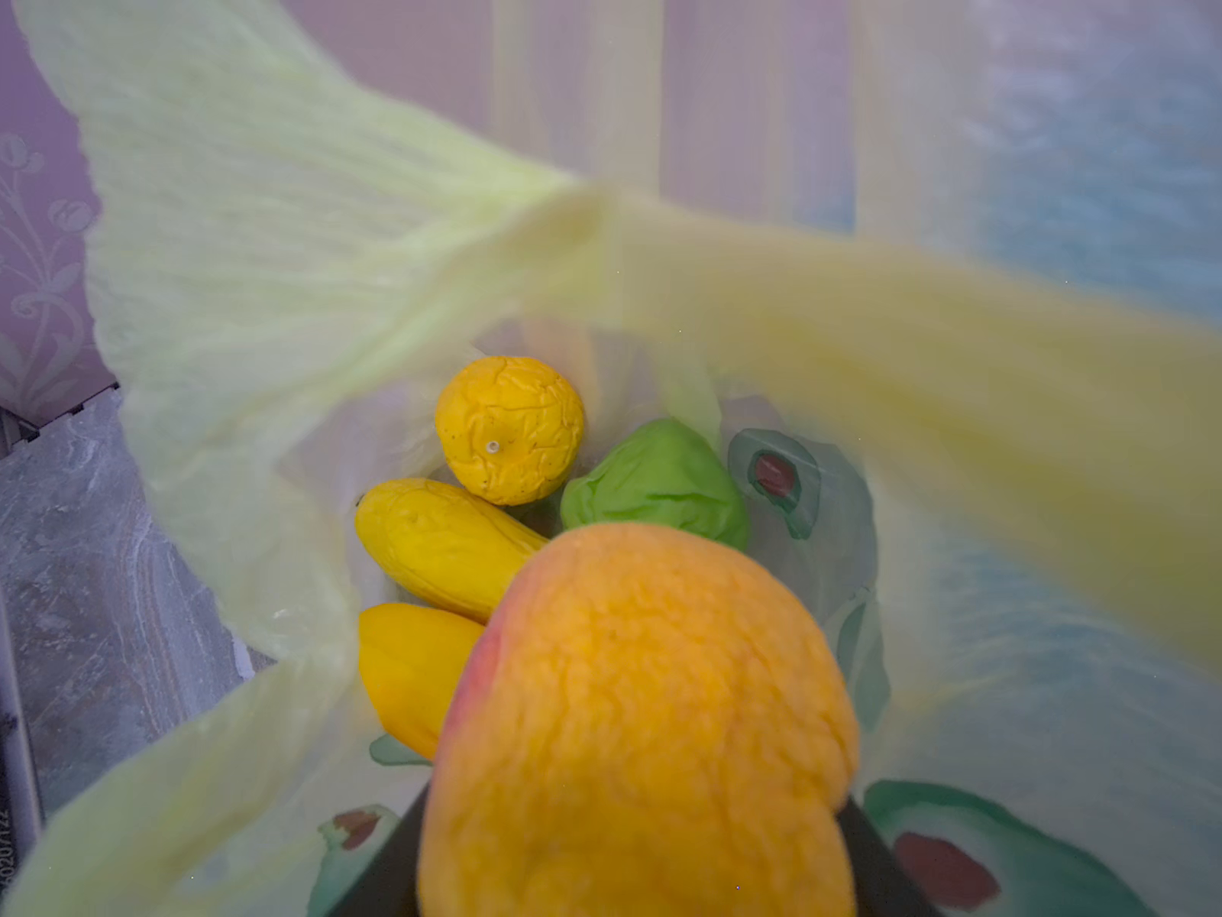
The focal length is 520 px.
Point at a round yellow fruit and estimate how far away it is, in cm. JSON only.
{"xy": [509, 428], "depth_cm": 16.8}
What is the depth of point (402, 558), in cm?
18.4
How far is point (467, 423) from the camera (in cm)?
16.1
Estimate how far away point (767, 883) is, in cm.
5.5
